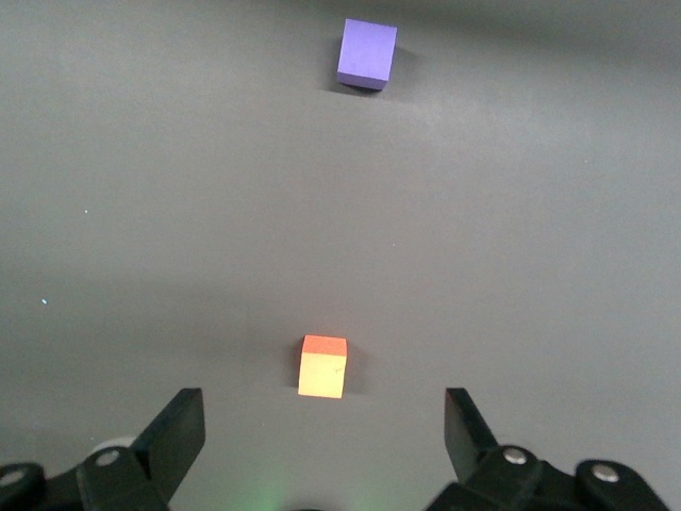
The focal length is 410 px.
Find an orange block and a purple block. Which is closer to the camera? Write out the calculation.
Orange block: pixel (322, 367), depth ≈ 55.6 cm
Purple block: pixel (367, 52), depth ≈ 48.0 cm
Compare the depths: 48.0 < 55.6
Closer: purple block
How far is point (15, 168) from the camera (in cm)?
55.4
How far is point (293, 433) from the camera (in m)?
0.638
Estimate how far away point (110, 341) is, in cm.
60.3
